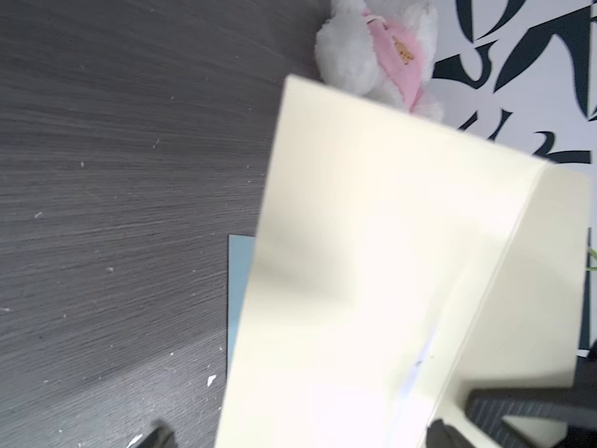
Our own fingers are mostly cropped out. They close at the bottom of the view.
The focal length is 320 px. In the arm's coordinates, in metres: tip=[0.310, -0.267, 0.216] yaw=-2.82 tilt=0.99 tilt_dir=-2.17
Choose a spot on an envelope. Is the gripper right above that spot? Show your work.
Envelope: at (413, 292)
Going straight down, the gripper lands at: (75, 355)
Offset right in the image: about 0.058 m
Offset up in the image: about 0.041 m
Image right, in the arm's axes = (cos(yaw), sin(yaw)) = (cos(-2.82), sin(-2.82)) = (-0.949, -0.316)
Image up, in the arm's axes = (-sin(yaw), cos(yaw)) = (0.316, -0.949)
Move = offset right * image right + offset up * image up = 0.058 * (-0.949, -0.316) + 0.041 * (0.316, -0.949) = (-0.042, -0.057) m
Target = tip + move = (0.310, -0.267) + (-0.042, -0.057) = (0.268, -0.324) m
Distance to move = sqrt((-0.042)^2 + (-0.057)^2) = 0.071 m
Lined up (within 0.02 m)? 0.071 >= 0.02, so no
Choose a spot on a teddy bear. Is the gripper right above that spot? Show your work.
Teddy bear: at (362, 27)
Going straight down, the gripper lands at: (75, 355)
Offset right in the image: about 0.216 m
Offset up in the image: about 0.294 m
Image right, in the arm's axes = (cos(yaw), sin(yaw)) = (cos(-2.82), sin(-2.82)) = (-0.949, -0.316)
Image up, in the arm's axes = (-sin(yaw), cos(yaw)) = (0.316, -0.949)
Move = offset right * image right + offset up * image up = 0.216 * (-0.949, -0.316) + 0.294 * (0.316, -0.949) = (-0.112, -0.347) m
Target = tip + move = (0.310, -0.267) + (-0.112, -0.347) = (0.198, -0.614) m
Distance to move = sqrt((-0.112)^2 + (-0.347)^2) = 0.365 m
Lined up (within 0.02 m)? 0.365 >= 0.02, so no
